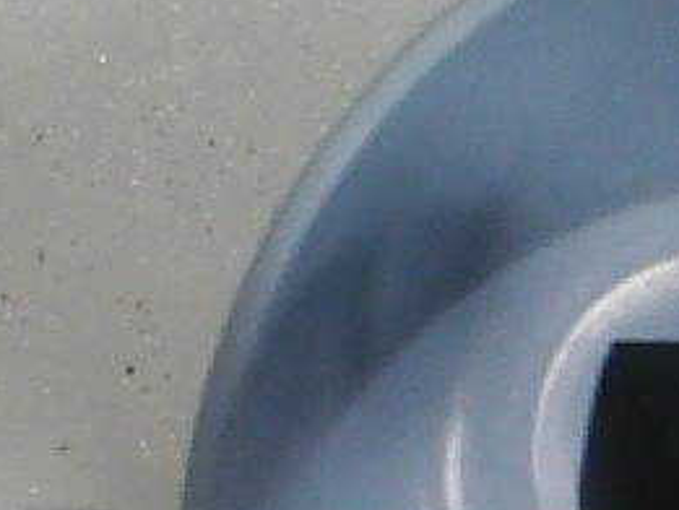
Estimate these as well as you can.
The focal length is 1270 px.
The distance separating the surface at (459, 269) and the surface at (149, 305) is roughly 4 centimeters.
Of the surface at (266, 271) and the surface at (123, 248), the shallower in depth is the surface at (266, 271).
By my estimate, the surface at (459, 269) is 16 centimeters from the camera.
